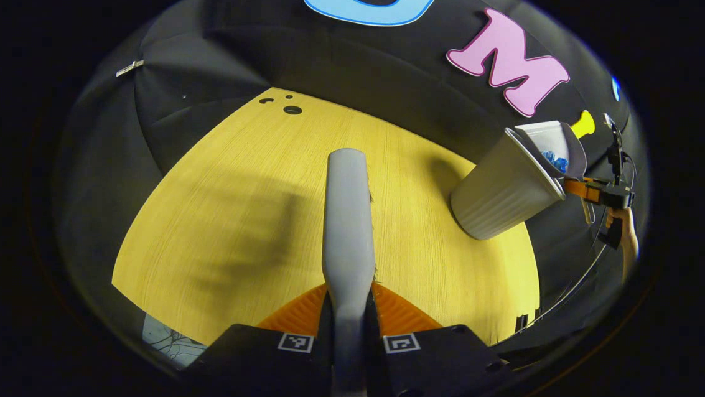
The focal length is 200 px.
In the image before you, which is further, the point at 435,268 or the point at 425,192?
the point at 425,192

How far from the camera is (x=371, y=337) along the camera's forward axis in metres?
0.08

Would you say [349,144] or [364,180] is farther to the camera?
[349,144]

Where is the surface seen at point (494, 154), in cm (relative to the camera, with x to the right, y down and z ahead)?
(30.3, -10.5, 33.4)

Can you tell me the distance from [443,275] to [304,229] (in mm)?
282

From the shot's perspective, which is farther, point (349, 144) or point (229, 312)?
point (349, 144)

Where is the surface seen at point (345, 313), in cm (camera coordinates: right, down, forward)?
(-0.4, 8.0, 10.3)

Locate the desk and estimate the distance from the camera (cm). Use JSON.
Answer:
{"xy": [233, 185], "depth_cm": 31.6}

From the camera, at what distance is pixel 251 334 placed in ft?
0.20

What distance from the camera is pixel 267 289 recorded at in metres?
0.23

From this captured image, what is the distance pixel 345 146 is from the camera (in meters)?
0.48

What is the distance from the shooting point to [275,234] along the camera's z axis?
0.29 meters

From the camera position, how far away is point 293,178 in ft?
1.21

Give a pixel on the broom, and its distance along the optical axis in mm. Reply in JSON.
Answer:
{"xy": [347, 216], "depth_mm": 135}

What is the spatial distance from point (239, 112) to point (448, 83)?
59.7cm

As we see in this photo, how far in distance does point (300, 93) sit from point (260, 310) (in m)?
0.72

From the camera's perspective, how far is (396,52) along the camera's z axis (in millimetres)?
376

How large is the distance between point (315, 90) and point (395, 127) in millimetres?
309

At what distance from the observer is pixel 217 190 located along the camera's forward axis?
0.979 feet
